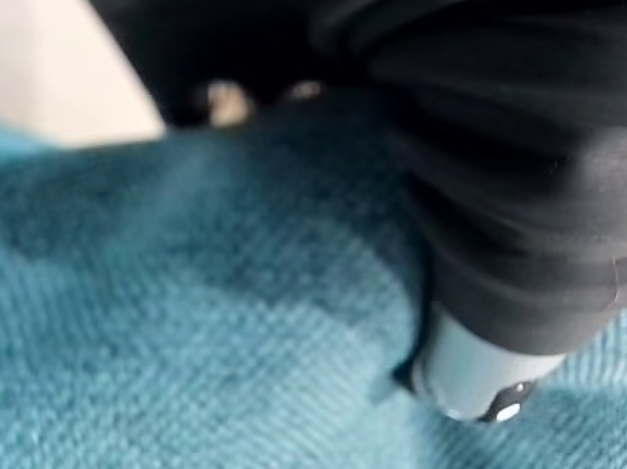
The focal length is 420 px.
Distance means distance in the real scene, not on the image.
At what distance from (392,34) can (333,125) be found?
24mm

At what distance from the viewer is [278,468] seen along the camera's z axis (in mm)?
89

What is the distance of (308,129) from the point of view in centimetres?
9.2

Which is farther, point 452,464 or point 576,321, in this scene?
point 452,464

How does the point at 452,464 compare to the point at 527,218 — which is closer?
the point at 527,218

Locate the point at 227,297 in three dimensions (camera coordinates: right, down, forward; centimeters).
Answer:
(-1.7, 1.3, 8.5)

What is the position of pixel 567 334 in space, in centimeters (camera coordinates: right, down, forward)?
(4.0, 1.6, 6.4)

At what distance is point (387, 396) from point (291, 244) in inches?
1.54

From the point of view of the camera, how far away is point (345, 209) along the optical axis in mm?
86

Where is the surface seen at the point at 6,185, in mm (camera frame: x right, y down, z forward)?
(-63, -10, 90)

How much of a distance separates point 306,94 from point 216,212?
1.36 inches

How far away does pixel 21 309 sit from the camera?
0.09m

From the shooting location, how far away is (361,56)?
0.257ft

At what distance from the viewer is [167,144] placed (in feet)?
0.31

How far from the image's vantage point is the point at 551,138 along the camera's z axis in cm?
5.8

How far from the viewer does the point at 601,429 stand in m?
0.10

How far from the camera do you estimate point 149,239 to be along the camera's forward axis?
0.09 metres

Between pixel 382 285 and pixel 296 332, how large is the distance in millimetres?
20

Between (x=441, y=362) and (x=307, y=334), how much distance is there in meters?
0.03

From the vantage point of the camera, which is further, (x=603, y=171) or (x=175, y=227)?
(x=175, y=227)

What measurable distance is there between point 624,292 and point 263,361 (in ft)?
0.21
